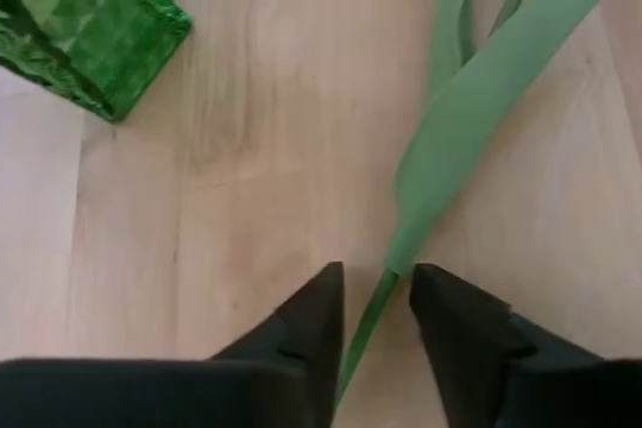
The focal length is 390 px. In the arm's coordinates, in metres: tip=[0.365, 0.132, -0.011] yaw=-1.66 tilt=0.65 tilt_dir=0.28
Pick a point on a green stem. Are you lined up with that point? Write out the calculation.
Green stem: pixel (364, 327)
Where the gripper would land if it went straight down: (384, 285)
Offset right in the image: about -0.005 m
Offset up in the image: about -0.011 m
Image right, in the arm's axes = (cos(yaw), sin(yaw)) = (cos(-1.66), sin(-1.66)) = (-0.089, -0.996)
Image up, in the arm's axes = (-sin(yaw), cos(yaw)) = (0.996, -0.089)
Move = offset right * image right + offset up * image up = -0.005 * (-0.089, -0.996) + (-0.011) * (0.996, -0.089) = (-0.011, 0.006) m
New position = tip + move = (0.365, 0.132) + (-0.011, 0.006) = (0.354, 0.138) m
Length of the move = sqrt((-0.011)^2 + 0.006^2) = 0.013 m
Lined up (within 0.02 m)? 0.013 < 0.02, so yes
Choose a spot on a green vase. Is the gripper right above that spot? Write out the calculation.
Green vase: pixel (79, 48)
Where the gripper would land if it went straight down: (384, 285)
Offset right in the image: about -0.096 m
Offset up in the image: about 0.078 m
Image right, in the arm's axes = (cos(yaw), sin(yaw)) = (cos(-1.66), sin(-1.66)) = (-0.089, -0.996)
Image up, in the arm's axes = (-sin(yaw), cos(yaw)) = (0.996, -0.089)
Move = offset right * image right + offset up * image up = -0.096 * (-0.089, -0.996) + 0.078 * (0.996, -0.089) = (0.086, 0.089) m
New position = tip + move = (0.365, 0.132) + (0.086, 0.089) = (0.451, 0.221) m
Length of the move = sqrt(0.086^2 + 0.089^2) = 0.124 m
Lined up (within 0.02 m)? 0.124 >= 0.02, so no
